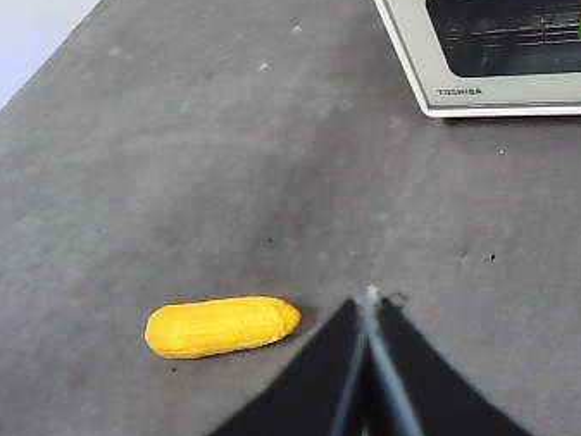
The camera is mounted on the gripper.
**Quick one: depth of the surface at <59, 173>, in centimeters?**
Approximately 93.9 cm.

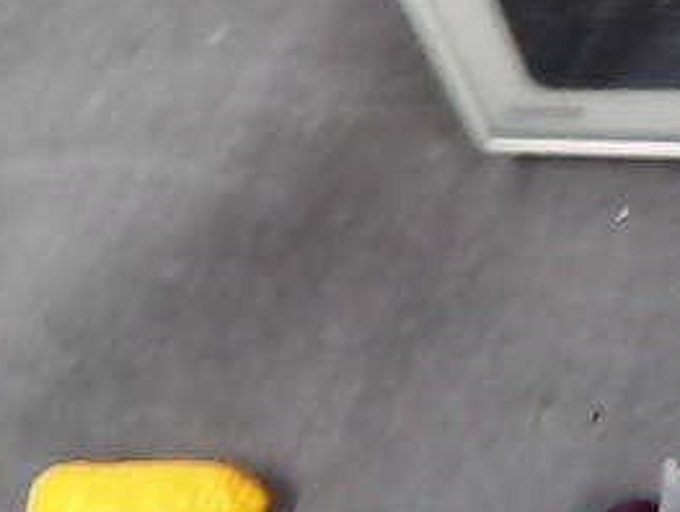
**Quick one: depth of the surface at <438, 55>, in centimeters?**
Approximately 57.6 cm.

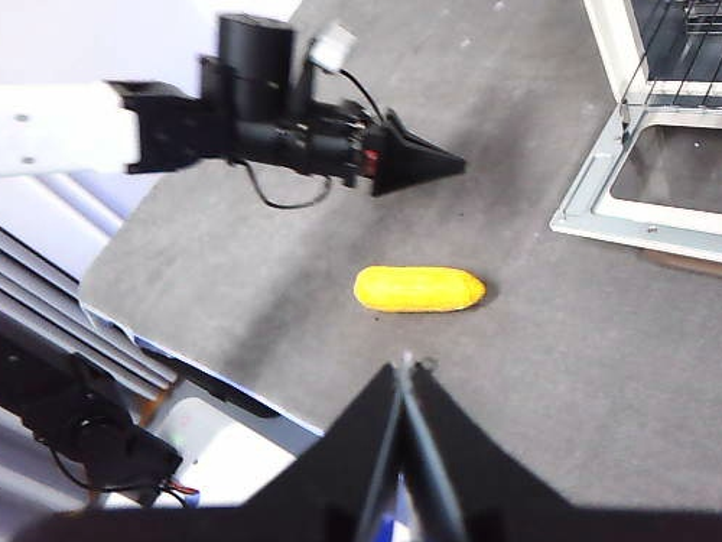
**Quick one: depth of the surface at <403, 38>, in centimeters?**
Approximately 89.2 cm.

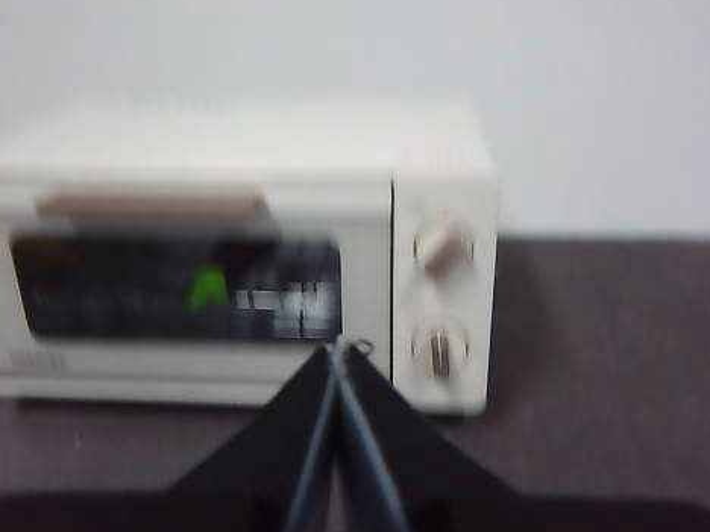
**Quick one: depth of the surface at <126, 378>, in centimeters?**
Approximately 49.5 cm.

